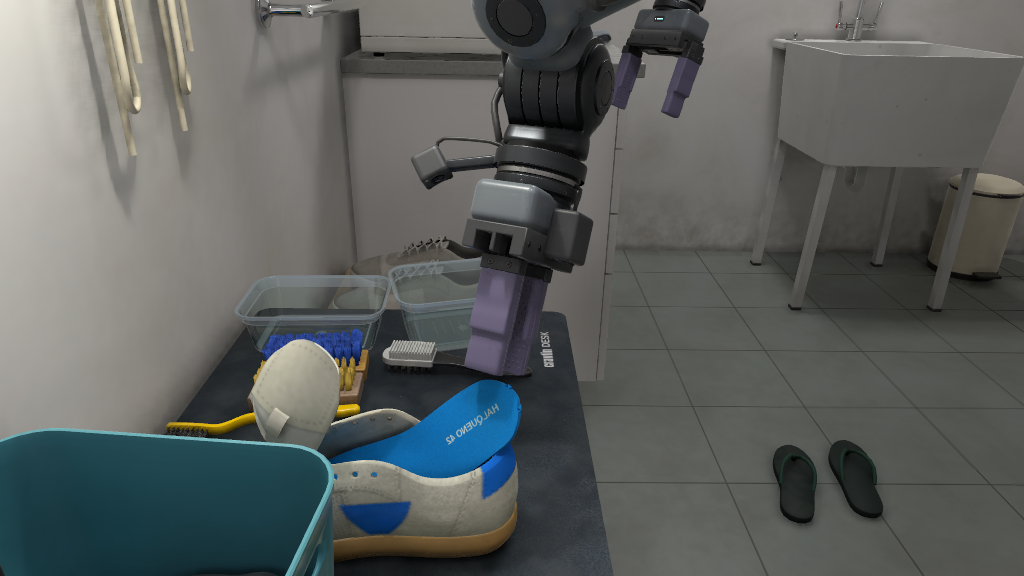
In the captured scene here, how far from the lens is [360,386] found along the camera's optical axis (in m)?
0.695

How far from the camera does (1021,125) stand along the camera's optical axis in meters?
2.695

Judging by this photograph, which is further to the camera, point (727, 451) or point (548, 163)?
point (727, 451)

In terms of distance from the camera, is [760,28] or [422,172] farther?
[760,28]

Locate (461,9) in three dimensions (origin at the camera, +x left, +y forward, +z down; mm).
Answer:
(99, 1328, -547)

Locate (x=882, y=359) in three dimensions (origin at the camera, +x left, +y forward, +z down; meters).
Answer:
(-1.142, 2.086, 0.220)

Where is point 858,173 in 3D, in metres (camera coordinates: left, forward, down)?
(-1.242, 2.426, -0.410)

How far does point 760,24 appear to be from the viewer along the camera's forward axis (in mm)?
2527

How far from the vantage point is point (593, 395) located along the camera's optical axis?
6.160ft

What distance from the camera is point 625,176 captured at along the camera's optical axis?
2.763 meters

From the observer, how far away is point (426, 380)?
73.3 cm

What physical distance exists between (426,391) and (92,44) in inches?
16.75

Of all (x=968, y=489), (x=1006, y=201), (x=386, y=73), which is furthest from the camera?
(x=1006, y=201)

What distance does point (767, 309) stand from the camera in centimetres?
239.3

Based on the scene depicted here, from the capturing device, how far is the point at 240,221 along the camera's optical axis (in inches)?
33.16

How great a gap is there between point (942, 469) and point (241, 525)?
1710 mm

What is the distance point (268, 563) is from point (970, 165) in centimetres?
243.6

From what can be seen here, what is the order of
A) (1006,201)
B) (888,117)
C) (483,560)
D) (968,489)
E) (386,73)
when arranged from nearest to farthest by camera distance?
(483,560) < (386,73) < (968,489) < (888,117) < (1006,201)

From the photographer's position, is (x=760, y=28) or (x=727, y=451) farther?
(x=760, y=28)

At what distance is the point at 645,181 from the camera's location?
2773 millimetres

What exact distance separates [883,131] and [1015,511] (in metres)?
1.160

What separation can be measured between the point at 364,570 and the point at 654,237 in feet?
8.261

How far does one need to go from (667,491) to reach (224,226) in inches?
44.85
